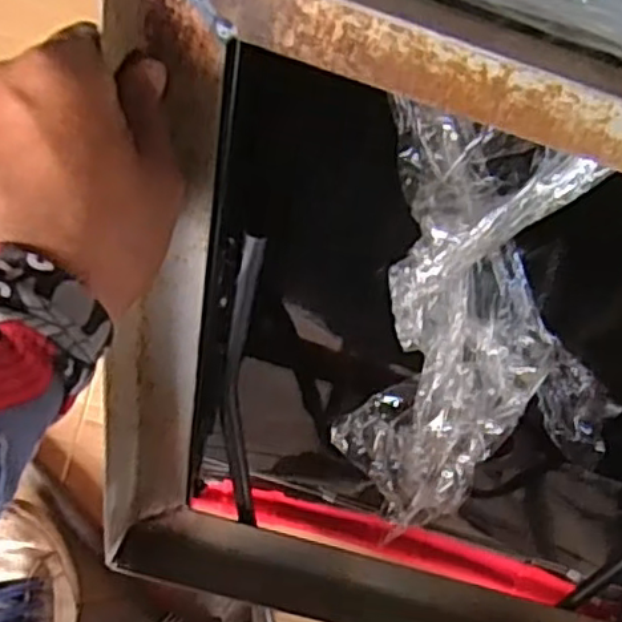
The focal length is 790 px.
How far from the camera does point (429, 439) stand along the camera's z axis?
473 millimetres

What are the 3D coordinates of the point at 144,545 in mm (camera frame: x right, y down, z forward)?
(-110, 159, 527)

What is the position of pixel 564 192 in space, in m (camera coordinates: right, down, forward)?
(0.122, -0.055, 0.379)

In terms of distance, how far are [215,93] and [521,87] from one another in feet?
0.422

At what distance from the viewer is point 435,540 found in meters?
0.627

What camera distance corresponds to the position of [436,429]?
471mm

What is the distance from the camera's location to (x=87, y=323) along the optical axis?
281 millimetres

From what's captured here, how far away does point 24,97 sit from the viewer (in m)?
0.300

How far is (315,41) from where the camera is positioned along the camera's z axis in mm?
346

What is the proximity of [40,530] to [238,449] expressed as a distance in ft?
0.844

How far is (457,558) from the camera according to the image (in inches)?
24.49

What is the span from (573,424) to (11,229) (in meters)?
0.343

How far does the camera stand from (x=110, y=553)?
0.511m

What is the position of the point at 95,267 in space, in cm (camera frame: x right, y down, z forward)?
(-7.1, -1.1, 29.1)

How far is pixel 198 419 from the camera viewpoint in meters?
0.480
